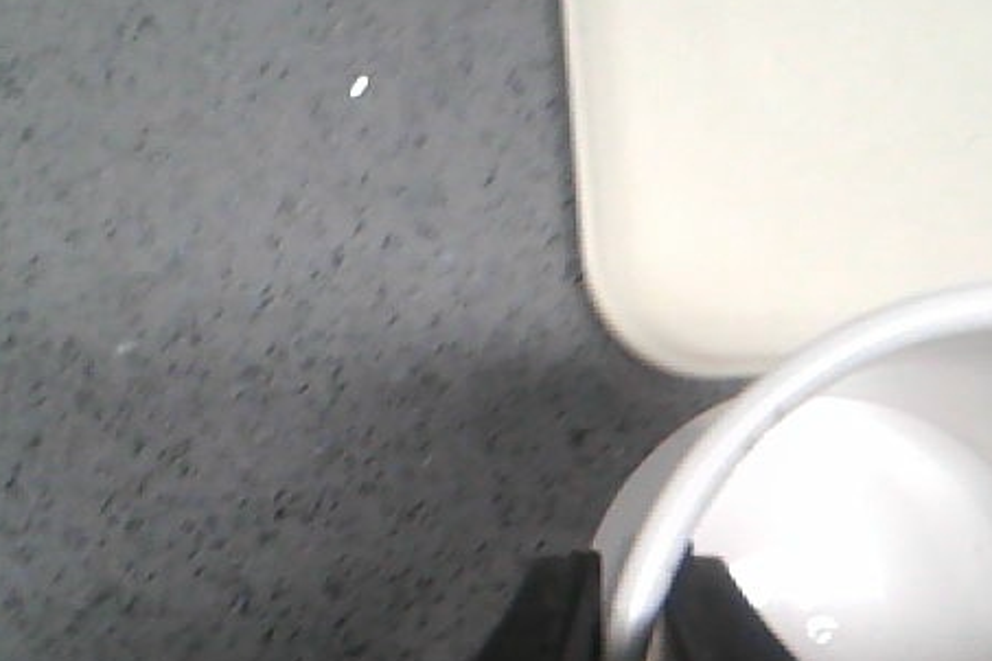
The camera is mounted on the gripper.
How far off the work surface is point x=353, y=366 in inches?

around 0 inches

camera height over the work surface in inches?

around 10 inches

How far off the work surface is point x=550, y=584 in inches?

around 6 inches

